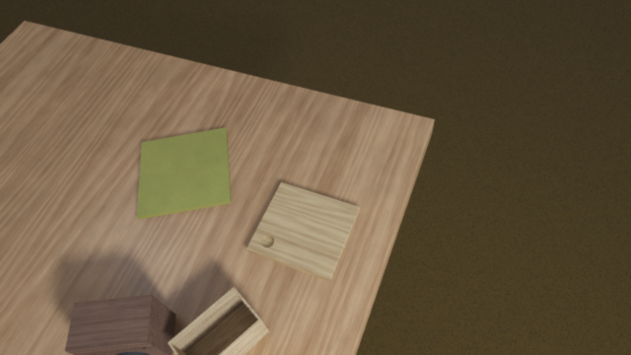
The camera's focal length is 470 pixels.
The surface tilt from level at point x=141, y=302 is 0°.
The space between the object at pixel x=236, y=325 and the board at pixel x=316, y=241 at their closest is 49 millimetres.
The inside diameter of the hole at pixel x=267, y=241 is 14 millimetres.
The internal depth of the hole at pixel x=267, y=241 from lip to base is 5 millimetres.
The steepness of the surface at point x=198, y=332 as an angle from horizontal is 90°.
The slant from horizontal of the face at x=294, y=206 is 0°.
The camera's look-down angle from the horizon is 57°.
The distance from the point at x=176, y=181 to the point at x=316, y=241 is 185 millimetres.
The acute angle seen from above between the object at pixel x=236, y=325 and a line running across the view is 42°.
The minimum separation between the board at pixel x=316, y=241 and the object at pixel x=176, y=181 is 45 millimetres.
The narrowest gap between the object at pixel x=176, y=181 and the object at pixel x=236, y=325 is 116 millimetres.
